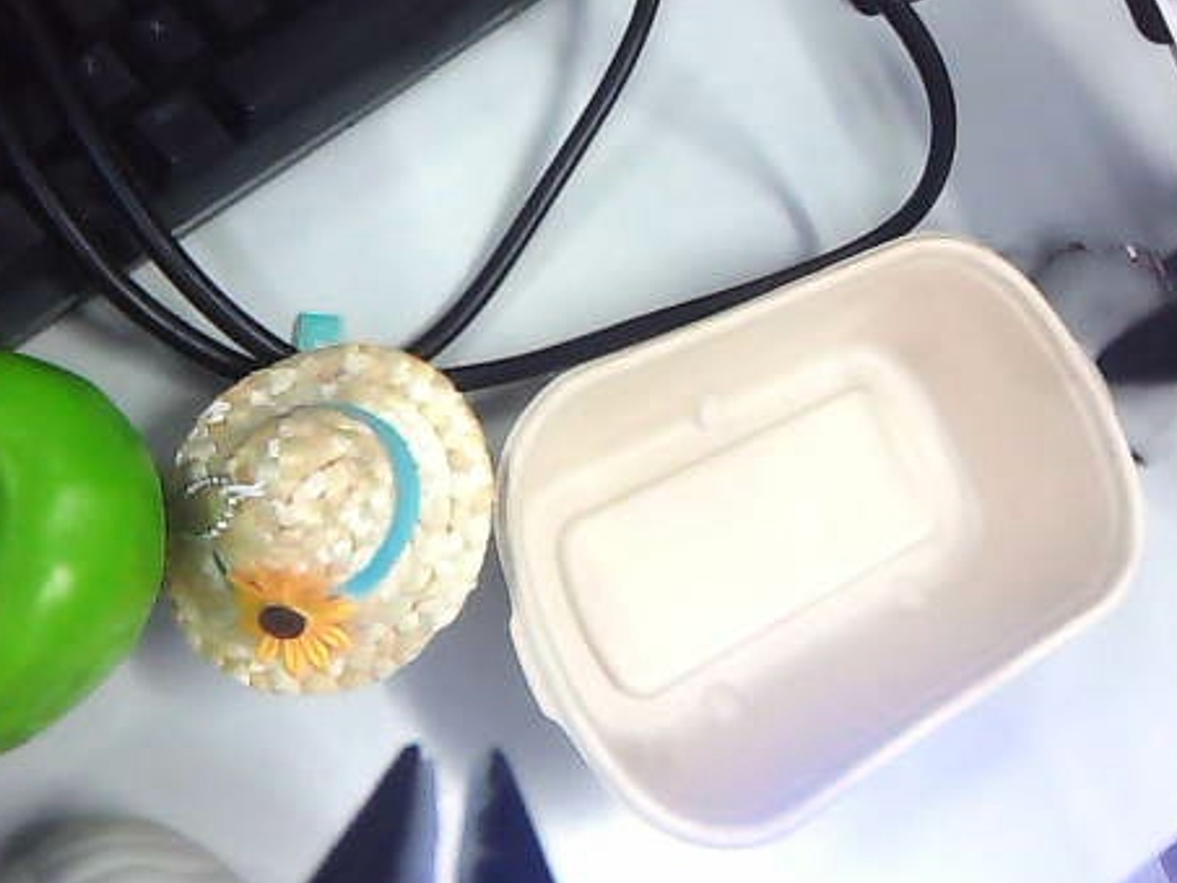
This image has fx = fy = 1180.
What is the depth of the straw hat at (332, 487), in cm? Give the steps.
True size ~ 7.5 cm
Opposite edges: (332, 341), (332, 692)
Apparent size = 692 - 341 = 351 px
Distance from the camera = focal length * true size / apparent size = 1180 * 7.5 / 351 = 25.2 cm
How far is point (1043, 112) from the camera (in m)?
0.442
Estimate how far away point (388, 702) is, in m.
0.288
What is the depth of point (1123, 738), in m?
0.362
